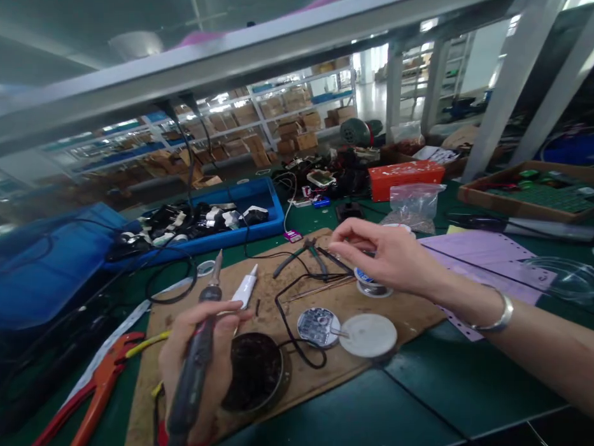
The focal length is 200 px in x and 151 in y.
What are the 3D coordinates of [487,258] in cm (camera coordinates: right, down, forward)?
(33.9, 8.3, 37.3)

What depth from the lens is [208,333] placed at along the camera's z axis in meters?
0.18

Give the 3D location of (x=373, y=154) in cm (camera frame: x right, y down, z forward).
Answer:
(28.0, -33.7, 74.3)

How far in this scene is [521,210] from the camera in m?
0.41

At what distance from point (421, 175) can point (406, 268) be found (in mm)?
448

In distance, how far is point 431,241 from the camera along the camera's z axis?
16.88 inches

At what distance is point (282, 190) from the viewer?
760 mm

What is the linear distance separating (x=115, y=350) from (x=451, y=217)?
0.76 metres

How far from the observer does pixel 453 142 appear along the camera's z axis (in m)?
0.59

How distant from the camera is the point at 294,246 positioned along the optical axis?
1.592 ft

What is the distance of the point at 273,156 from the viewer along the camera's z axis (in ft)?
12.32

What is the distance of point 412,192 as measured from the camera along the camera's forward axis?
520mm

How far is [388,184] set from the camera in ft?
1.75

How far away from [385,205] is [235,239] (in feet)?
1.44

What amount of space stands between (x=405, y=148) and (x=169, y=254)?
0.87 m

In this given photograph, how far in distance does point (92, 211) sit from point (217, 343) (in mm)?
688

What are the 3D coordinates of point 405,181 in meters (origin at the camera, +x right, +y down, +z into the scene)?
(0.277, -0.141, 0.522)

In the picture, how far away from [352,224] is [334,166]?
0.55 metres
